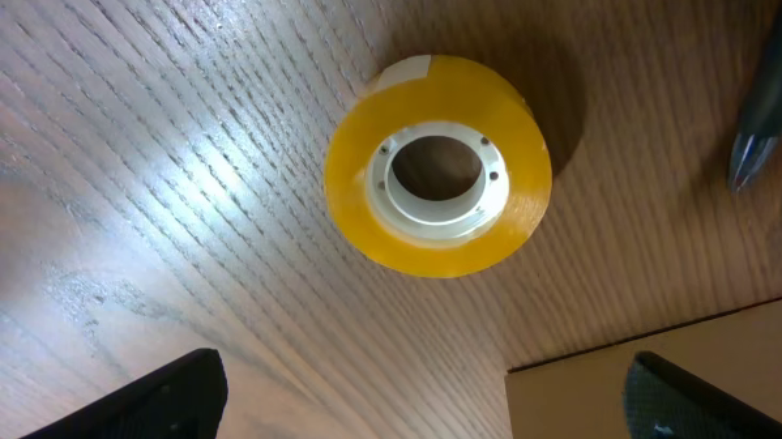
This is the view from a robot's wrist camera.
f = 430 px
For the fingers to point straight at the yellow tape roll seen at (x=439, y=96), how much horizontal and vertical travel is needed (centimetres)? Roughly is fine. Leave out the unit. Positive means left and down.
0, -6
How far away does the yellow tape roll seen at (x=439, y=96) sit from the point where this was shot (centimetres)? Roughly is fine. Leave out the unit.
9
